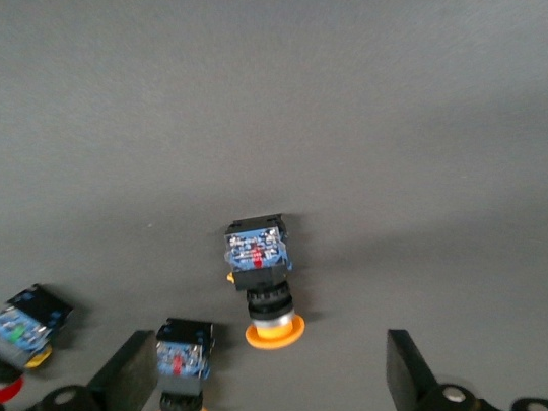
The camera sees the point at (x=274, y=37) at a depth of 228 millimeters.
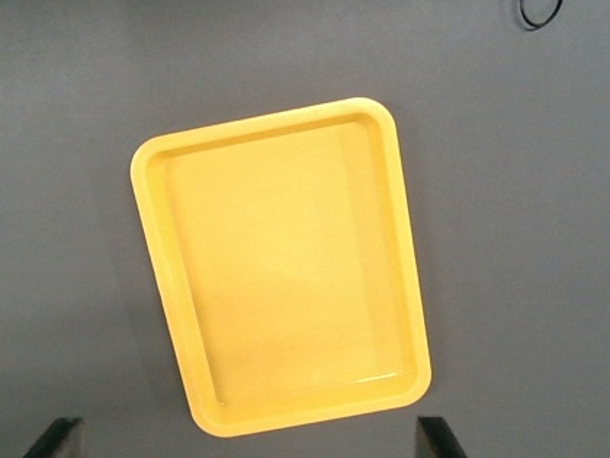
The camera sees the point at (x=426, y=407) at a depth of 649 millimeters.
